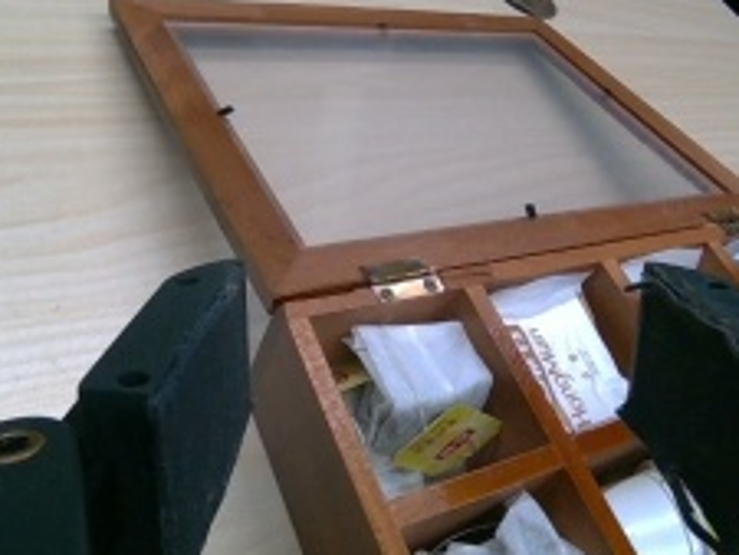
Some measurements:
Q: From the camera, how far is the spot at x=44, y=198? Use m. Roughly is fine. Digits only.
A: 0.26
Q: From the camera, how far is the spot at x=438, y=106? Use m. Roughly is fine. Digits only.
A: 0.37
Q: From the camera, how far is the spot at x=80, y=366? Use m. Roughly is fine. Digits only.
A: 0.22
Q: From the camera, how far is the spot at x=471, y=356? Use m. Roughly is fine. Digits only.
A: 0.22
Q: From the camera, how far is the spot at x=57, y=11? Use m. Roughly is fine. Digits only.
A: 0.32
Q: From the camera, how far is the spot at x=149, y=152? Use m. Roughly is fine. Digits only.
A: 0.29
